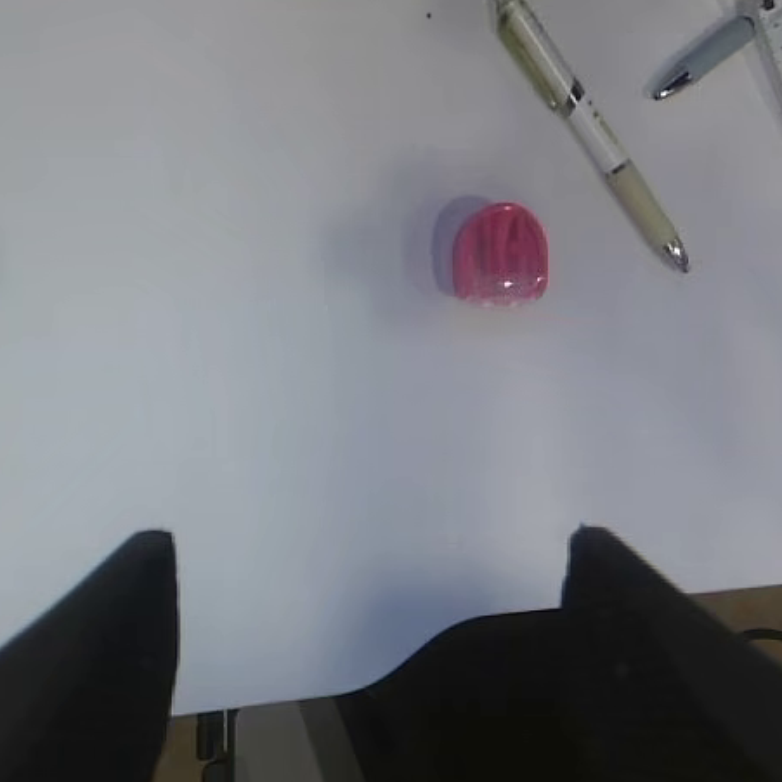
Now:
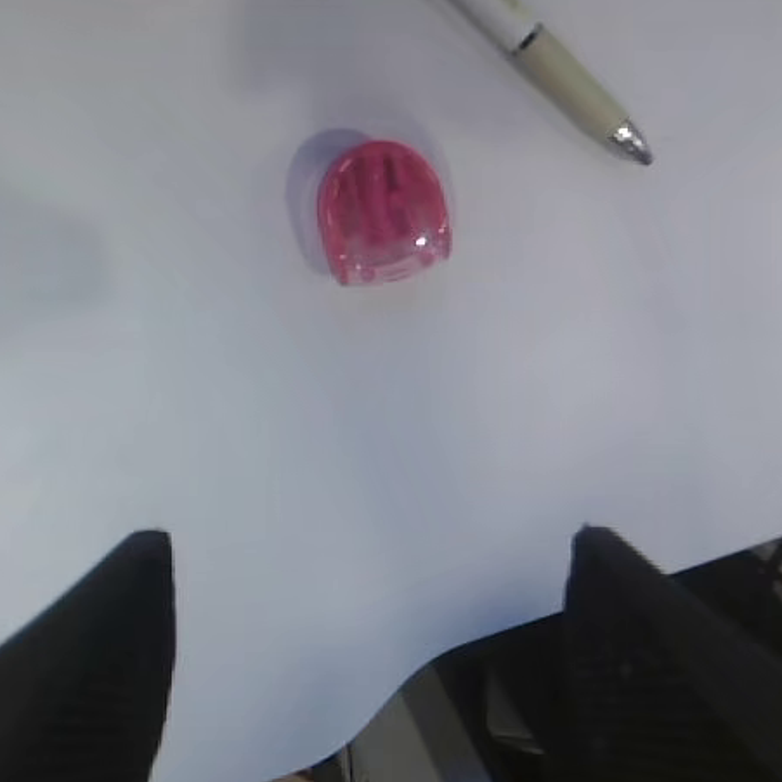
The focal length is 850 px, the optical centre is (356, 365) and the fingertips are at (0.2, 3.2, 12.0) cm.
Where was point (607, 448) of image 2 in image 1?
[624, 474]
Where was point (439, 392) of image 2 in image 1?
[509, 402]
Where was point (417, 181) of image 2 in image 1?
[532, 238]
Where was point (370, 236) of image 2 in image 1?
[490, 269]
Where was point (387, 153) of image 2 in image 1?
[516, 214]
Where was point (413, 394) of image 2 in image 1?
[489, 398]
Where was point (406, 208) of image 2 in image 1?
[520, 255]
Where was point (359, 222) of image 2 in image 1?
[484, 257]
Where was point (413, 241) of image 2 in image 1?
[520, 279]
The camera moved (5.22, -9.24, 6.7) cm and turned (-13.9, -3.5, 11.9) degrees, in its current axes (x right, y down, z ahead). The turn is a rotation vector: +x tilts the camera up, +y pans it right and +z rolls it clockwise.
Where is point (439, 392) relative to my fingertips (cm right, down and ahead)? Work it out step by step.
In image 1: (509, 402)
Lens distortion: small
Corrected for the turn = (509, 402) rotated by (13.9, 3.5, -11.9) degrees = (550, 154)
Disparity in y = 154 - 392 = -238 px
Pixels from centre = 154 - 365 = -211 px
Depth = (focal length * move down - pixels from centre * move ahead) / disparity = (850 * (-9.24) - (-211) * 6.7) / (-238) = (-7854 - (-1413.7)) / (-238) = -6440.3 / (-238) = 27.1 cm
Right of the camera = (x - centre x) * depth / focal length = (439 - 356) * 27.1 / 850 = 2.6 cm
Down from the camera = (y - centre y) * depth / focal length = (392 - 365) * 27.1 / 850 = 0.9 cm
From the fingertips = (right, down, depth) - fingertips = (2.6, 0.9, 27.1) - (0.2, 3.2, 12.0) = (2.4, -2.3, 15.1) cm
Between the fingers? no
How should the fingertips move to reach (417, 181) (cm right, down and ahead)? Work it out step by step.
In image 1: (532, 238)
Lens distortion: small
Corrected for the turn = (532, 238) rotated by (13.9, 3.5, -11.9) degrees = (547, -31)
Disparity in y = -31 - 181 = -212 px
Pixels from centre = -31 - 365 = -396 px
Depth = (focal length * move down - pixels from centre * move ahead) / disparity = (850 * (-9.24) - (-396) * 6.7) / (-212) = (-7854 - (-2653.2)) / (-212) = -5200.8 / (-212) = 24.5 cm
Right of the camera = (x - centre x) * depth / focal length = (417 - 356) * 24.5 / 850 = 1.8 cm
Down from the camera = (y - centre y) * depth / focal length = (181 - 365) * 24.5 / 850 = -5.3 cm
From the fingertips = (right, down, depth) - fingertips = (1.8, -5.3, 24.5) - (0.2, 3.2, 12.0) = (1.6, -8.5, 12.5) cm
Between the fingers? no
